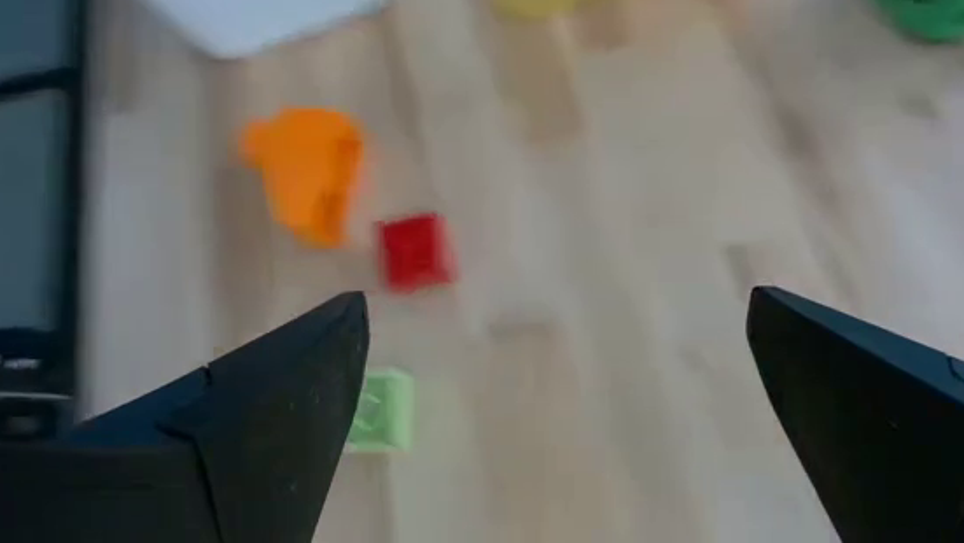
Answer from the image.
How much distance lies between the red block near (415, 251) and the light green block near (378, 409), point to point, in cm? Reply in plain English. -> roughly 7 cm
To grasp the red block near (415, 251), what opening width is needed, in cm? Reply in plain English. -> Something like 3 cm.
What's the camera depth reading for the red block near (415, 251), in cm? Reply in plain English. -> It's 27 cm away.
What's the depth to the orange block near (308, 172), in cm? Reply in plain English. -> The camera is 27 cm from the orange block near (308, 172).
